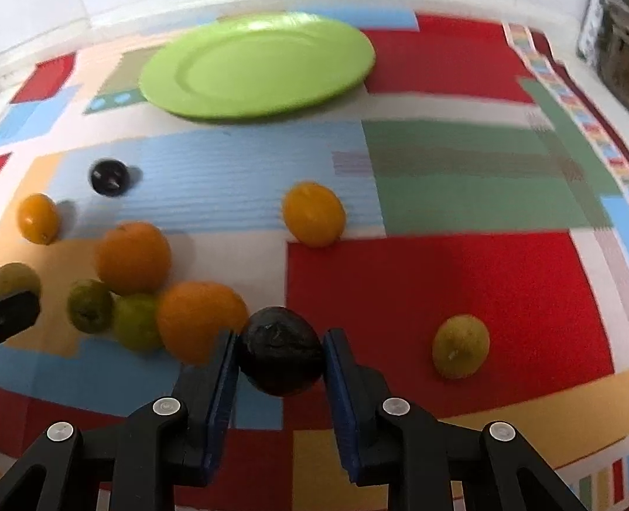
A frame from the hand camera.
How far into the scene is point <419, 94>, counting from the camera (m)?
0.279 metres

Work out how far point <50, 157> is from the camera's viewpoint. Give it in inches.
9.9 inches

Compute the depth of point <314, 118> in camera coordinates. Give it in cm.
25.9 centimetres

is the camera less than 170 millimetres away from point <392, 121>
no

